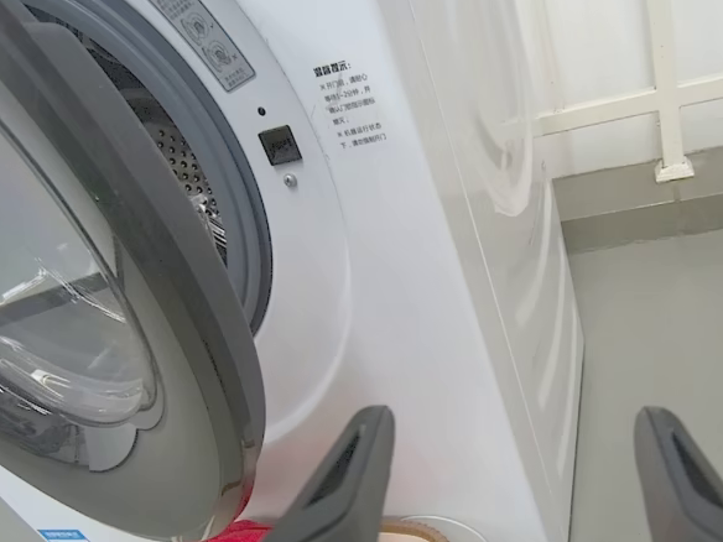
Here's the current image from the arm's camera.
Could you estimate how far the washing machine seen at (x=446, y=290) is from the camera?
Approx. 0.407 m
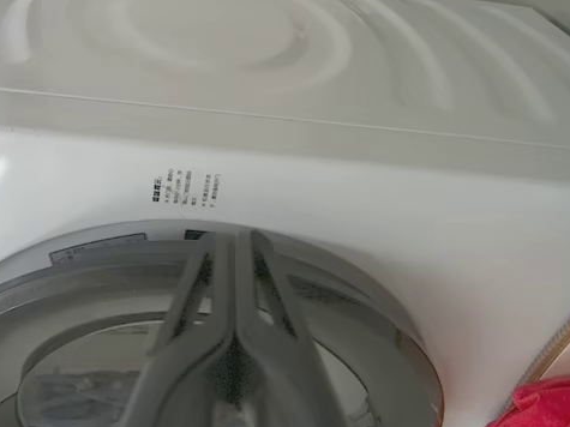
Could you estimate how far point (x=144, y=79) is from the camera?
Approx. 0.459 m
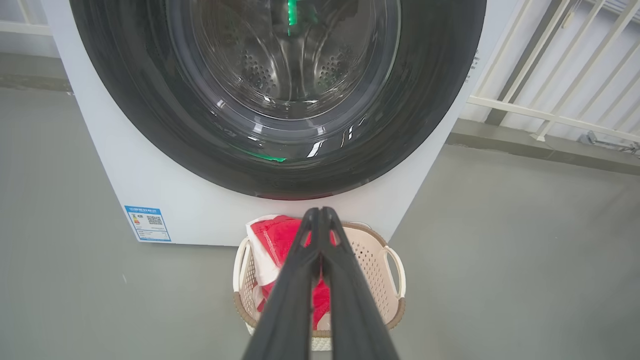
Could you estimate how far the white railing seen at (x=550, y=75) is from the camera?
Approx. 1.170 m
